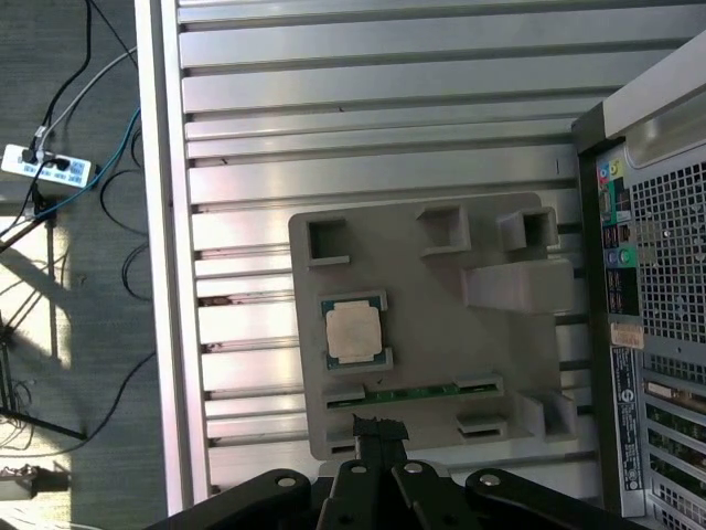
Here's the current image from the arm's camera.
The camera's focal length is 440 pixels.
I'd like the distance from the camera to the cpu at column 353, row 332.
Options: 27 in | 14 in

14 in

Does the grey tray at column 441, row 348 appear closer to the camera than point column 683, row 225 in this picture?
Options: No | Yes

No

How far apart, point to point, are point column 391, row 186 and the grey tray at column 441, row 348?
Options: 6 in | 10 in

6 in

